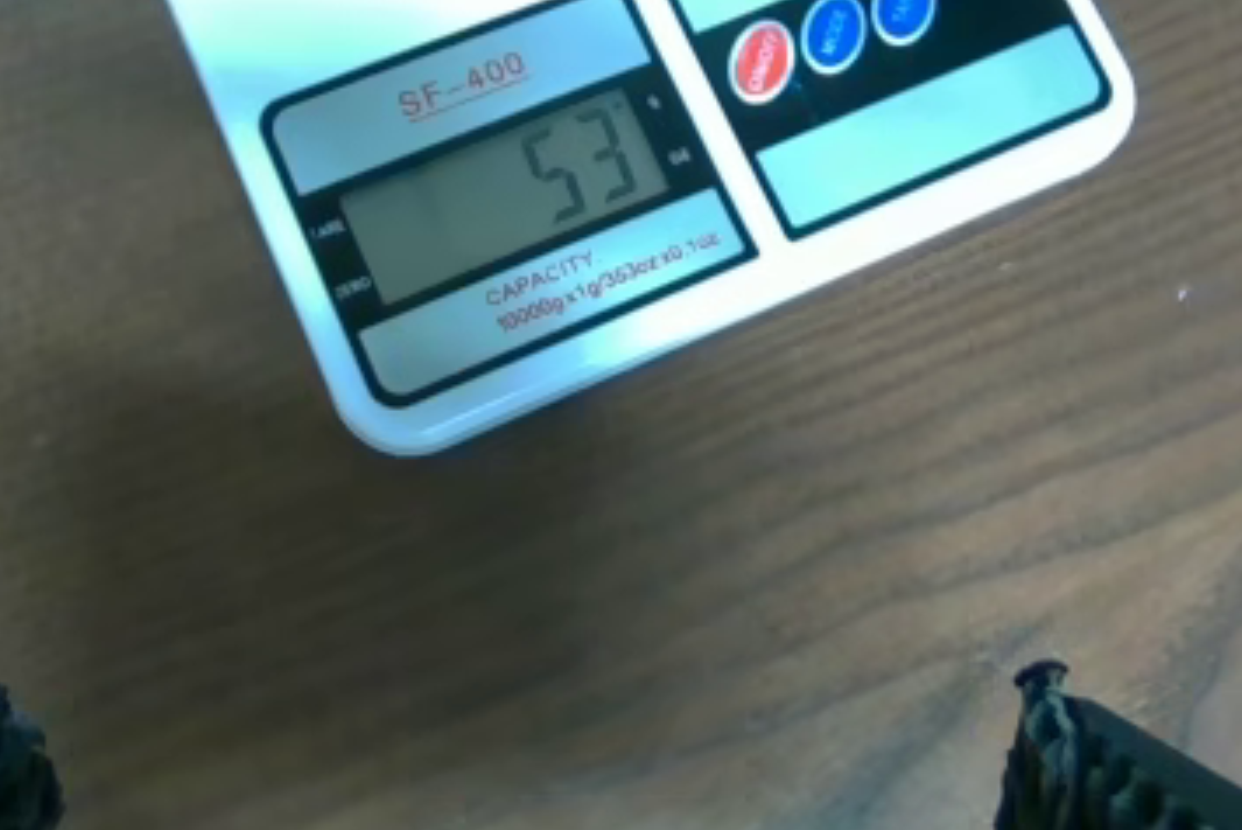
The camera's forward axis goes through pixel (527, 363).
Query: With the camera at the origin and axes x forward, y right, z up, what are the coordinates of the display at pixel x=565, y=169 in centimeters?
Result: (19.1, 0.6, 3.3)
